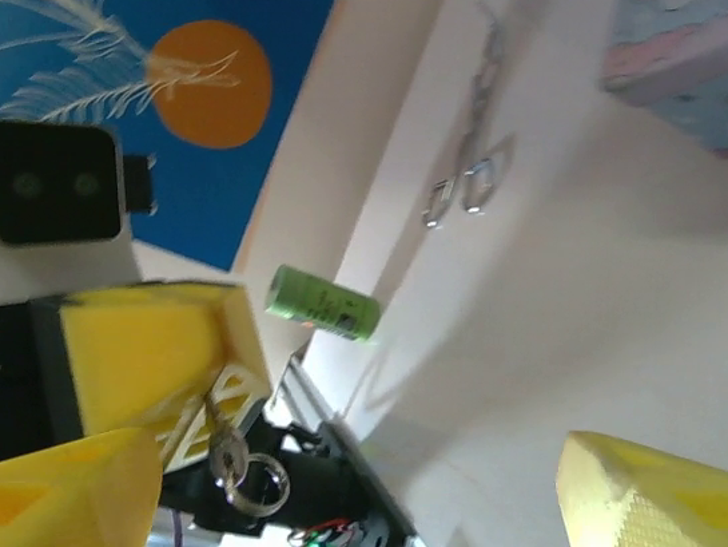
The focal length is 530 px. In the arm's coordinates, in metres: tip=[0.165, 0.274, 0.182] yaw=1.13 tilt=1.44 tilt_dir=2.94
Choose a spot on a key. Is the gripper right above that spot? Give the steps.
Key: at (225, 450)
Where the gripper would land: right of the image
Error right in the image ~ -0.041 m
Error up in the image ~ 0.016 m
Image right, in the arm's axes = (cos(yaw), sin(yaw)) = (cos(1.13), sin(1.13)) = (0.427, 0.904)
Image up, in the arm's axes = (-sin(yaw), cos(yaw)) = (-0.904, 0.427)
Move = error right * image right + error up * image up = -0.041 * (0.427, 0.904) + 0.016 * (-0.904, 0.427) = (-0.032, -0.030) m
Target = tip + move = (0.165, 0.274) + (-0.032, -0.030) = (0.133, 0.244) m
Length of the move = sqrt((-0.032)**2 + (-0.030)**2) = 0.044 m
Lined up (within 0.02 m)? 0.044 >= 0.02, so no
